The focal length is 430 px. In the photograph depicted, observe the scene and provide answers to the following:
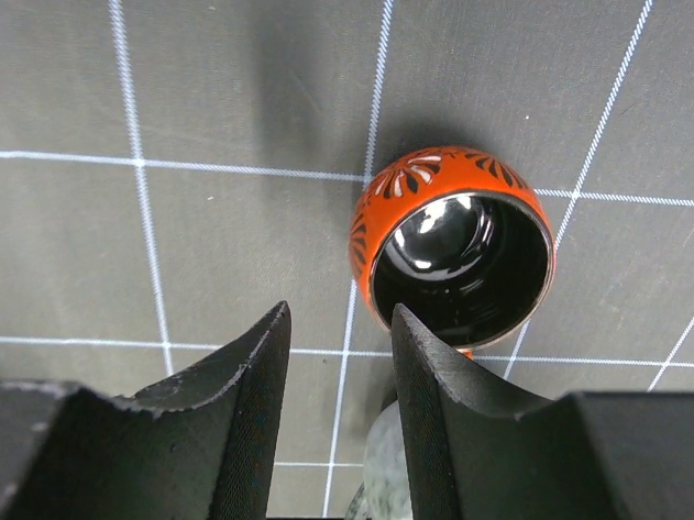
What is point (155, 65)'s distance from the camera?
173 mm

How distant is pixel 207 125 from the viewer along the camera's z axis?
186 mm

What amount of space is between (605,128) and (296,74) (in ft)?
0.46

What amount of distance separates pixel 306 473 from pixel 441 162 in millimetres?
257

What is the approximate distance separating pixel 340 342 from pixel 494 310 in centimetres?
9.8

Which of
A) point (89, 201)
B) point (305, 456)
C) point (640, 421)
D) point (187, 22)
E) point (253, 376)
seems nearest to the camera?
point (640, 421)

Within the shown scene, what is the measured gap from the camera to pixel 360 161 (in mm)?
198

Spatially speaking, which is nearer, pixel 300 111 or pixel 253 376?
pixel 253 376

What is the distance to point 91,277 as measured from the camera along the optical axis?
22.2 centimetres

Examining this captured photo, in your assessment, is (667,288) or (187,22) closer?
(187,22)

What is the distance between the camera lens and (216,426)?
0.199 feet

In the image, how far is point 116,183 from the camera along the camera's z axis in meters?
0.20

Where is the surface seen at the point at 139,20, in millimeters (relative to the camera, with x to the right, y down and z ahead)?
(-81, -93, 165)

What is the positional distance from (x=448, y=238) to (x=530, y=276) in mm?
48

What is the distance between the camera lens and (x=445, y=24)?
17.1 centimetres

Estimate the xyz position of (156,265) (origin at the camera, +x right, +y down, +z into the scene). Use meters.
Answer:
(-0.098, 0.003, 0.220)

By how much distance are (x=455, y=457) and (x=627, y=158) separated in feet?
0.66

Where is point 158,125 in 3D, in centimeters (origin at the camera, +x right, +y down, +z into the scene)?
(-8.1, -5.8, 18.5)

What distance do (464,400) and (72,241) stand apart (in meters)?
0.21

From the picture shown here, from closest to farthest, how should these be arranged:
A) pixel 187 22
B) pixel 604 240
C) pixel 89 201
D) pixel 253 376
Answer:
pixel 253 376, pixel 187 22, pixel 89 201, pixel 604 240

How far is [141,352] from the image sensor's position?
0.25m

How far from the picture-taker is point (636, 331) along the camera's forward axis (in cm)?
25.9

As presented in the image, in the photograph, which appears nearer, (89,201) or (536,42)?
(536,42)
